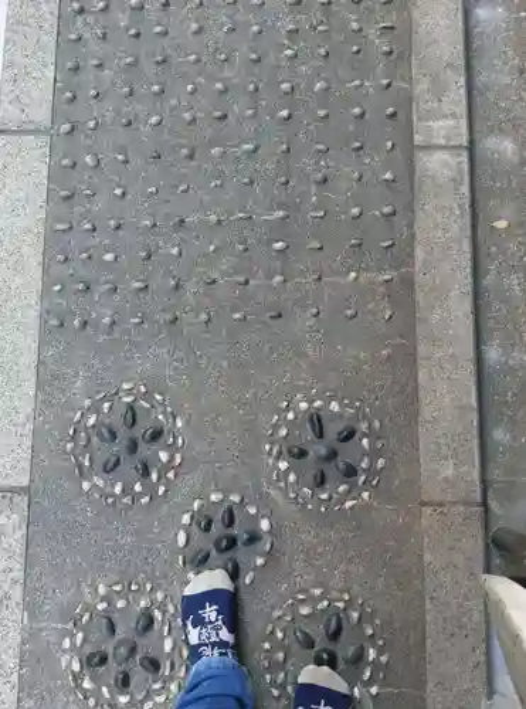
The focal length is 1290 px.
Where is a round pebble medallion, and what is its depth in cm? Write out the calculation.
Pixel: (323, 643)
Edges: (261, 647), (383, 640)
Size in pixels = √((383 − 261)² + (647 − 640)²) = 122 px
Real size ≈ 22.3 cm
Depth = focal length × real size ÷ size in pixels = 1290 × 22.3 ÷ 122 = 235.8 cm
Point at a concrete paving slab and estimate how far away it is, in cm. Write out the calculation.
Pixel: (447, 329)
Edges: (441, 151), (450, 499)
Size in pixels = √((450 − 441)² + (499 − 151)²) = 348 px
Real size ≈ 66.3 cm
Depth = focal length × real size ÷ size in pixels = 1290 × 66.3 ÷ 348 = 245.8 cm
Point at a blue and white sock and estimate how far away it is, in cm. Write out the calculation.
Pixel: (209, 616)
Edges: (209, 657), (210, 572)
Size in pixels = √((210 − 209)² + (657 − 572)²) = 85 px
Real size ≈ 15.4 cm
Depth = focal length × real size ÷ size in pixels = 1290 × 15.4 ÷ 85 = 233.7 cm
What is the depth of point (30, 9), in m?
2.574
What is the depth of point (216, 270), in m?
2.468
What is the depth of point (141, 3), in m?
2.576
